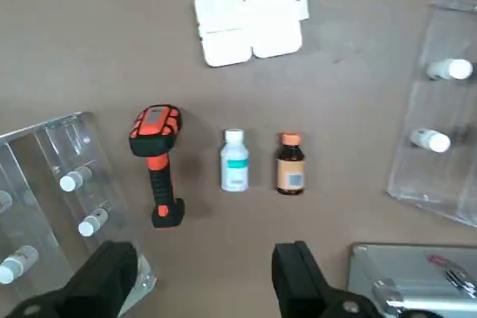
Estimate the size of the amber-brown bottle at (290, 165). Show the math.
Real size ≈ 10.0 cm
Opposite edges: (290, 194), (291, 132)
Apparent size = √((291 − 290)² + (194 − 132)²) = 62 px
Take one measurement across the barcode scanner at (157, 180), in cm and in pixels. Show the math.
Real size ≈ 19.5 cm
Opposite edges: (154, 106), (159, 227)
Apparent size = √((159 − 154)² + (227 − 106)²) = 121 px
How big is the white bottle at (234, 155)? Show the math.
Real size ≈ 10.0 cm
Opposite edges: (234, 129), (234, 191)
Apparent size = 191 − 129 = 62 px
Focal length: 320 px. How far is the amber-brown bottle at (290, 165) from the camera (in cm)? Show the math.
Depth = focal length × real size / apparent size = 320 × 10.0 / 62 = 51.6 cm
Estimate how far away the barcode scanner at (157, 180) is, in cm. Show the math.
Depth = focal length × real size / apparent size = 320 × 19.5 / 121 = 51.6 cm
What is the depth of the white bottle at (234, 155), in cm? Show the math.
Depth = focal length × real size / apparent size = 320 × 10.0 / 62 = 51.6 cm
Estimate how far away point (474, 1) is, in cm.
47.3
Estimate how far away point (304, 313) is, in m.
0.10
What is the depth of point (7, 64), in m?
0.55
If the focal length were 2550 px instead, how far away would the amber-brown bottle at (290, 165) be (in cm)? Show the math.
Depth = focal length × real size / apparent size = 2550 × 10.0 / 62 = 411.3 cm
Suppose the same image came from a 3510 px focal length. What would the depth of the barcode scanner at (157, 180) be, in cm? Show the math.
Depth = focal length × real size / apparent size = 3510 × 19.5 / 121 = 565.7 cm
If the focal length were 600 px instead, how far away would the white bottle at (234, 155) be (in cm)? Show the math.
Depth = focal length × real size / apparent size = 600 × 10.0 / 62 = 96.8 cm
